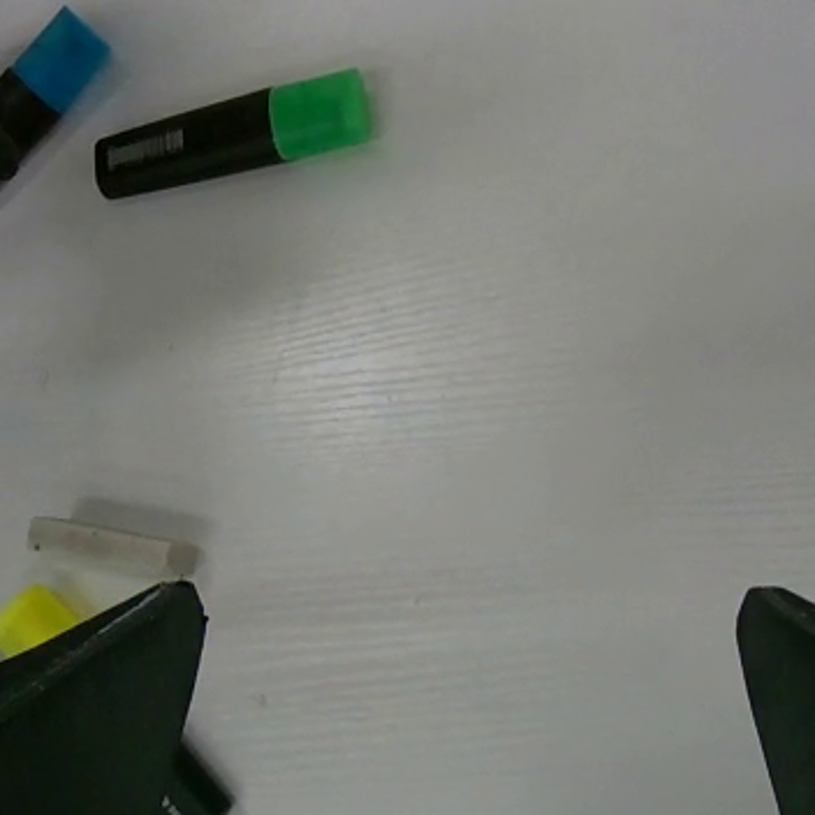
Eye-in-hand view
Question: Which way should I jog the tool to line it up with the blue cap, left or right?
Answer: left

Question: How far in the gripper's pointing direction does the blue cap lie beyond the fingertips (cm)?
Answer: around 26.0 cm

